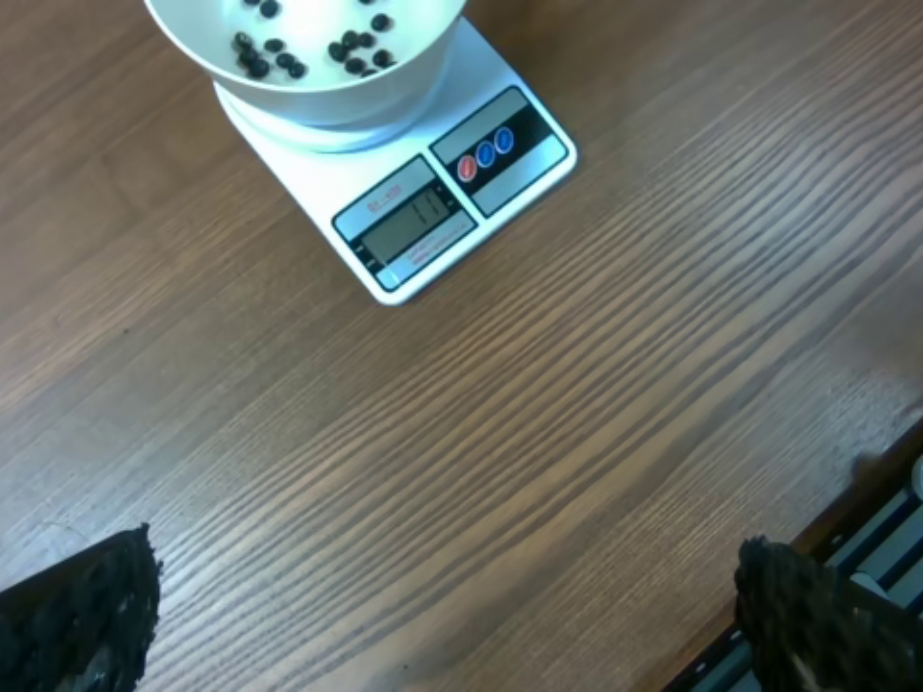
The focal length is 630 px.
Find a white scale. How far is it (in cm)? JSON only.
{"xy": [406, 200], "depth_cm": 36.2}
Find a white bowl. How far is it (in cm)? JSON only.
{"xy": [333, 98], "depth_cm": 29.2}
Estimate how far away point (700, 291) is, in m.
0.380
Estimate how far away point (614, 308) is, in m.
0.377
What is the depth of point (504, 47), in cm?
40.4
